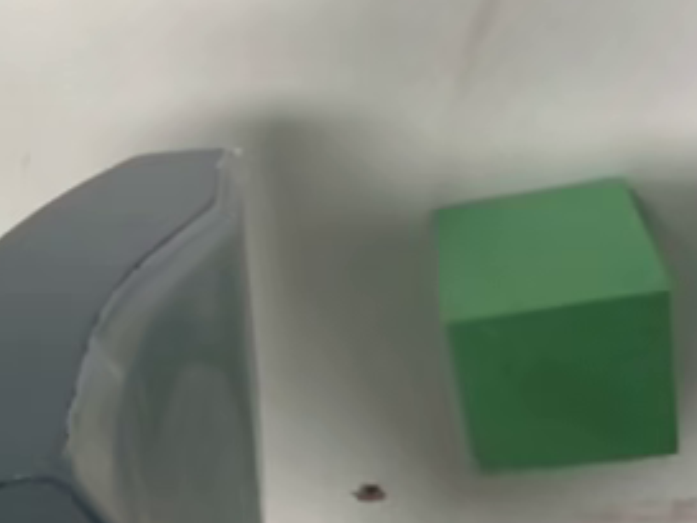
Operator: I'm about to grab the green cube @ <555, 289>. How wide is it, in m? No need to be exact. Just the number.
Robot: 0.04
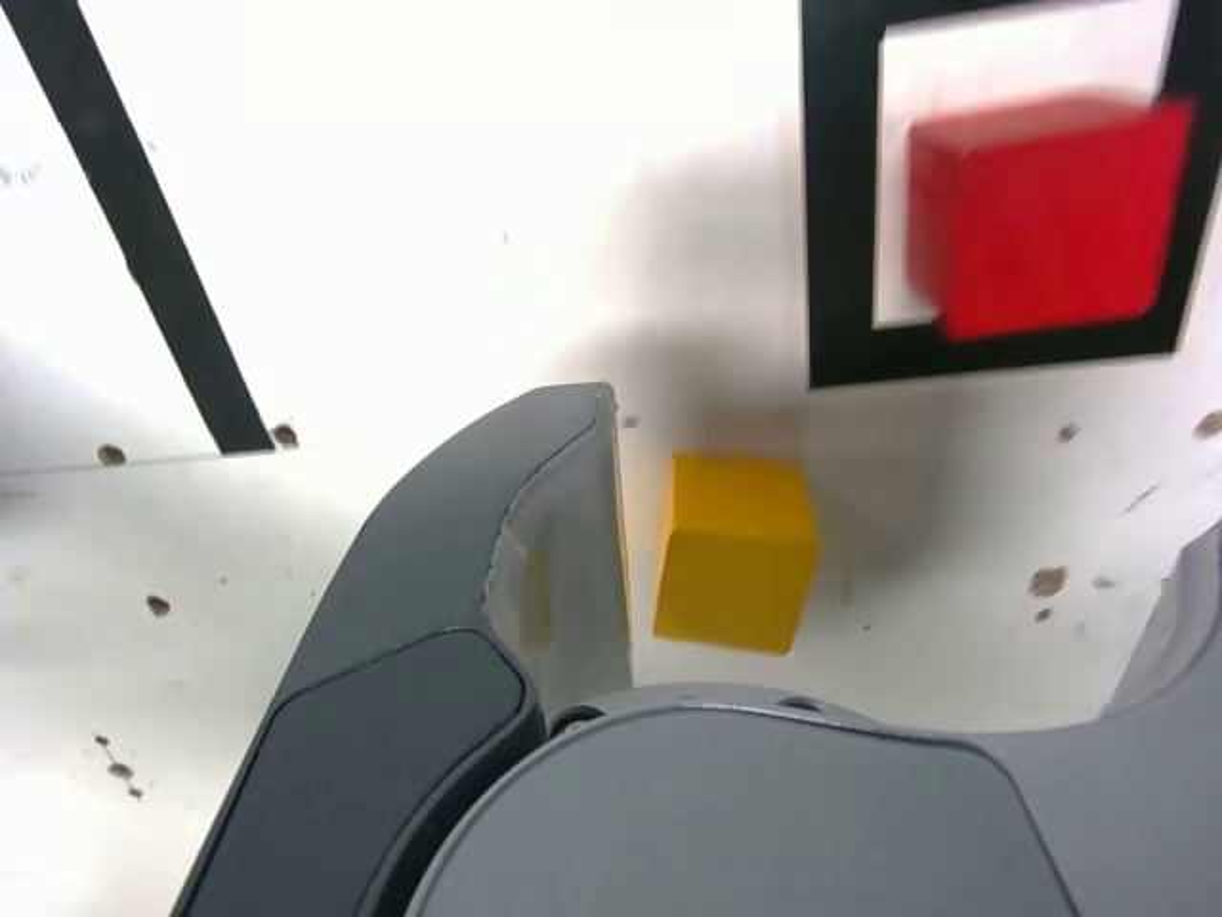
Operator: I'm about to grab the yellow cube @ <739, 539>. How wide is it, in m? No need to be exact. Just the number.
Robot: 0.04
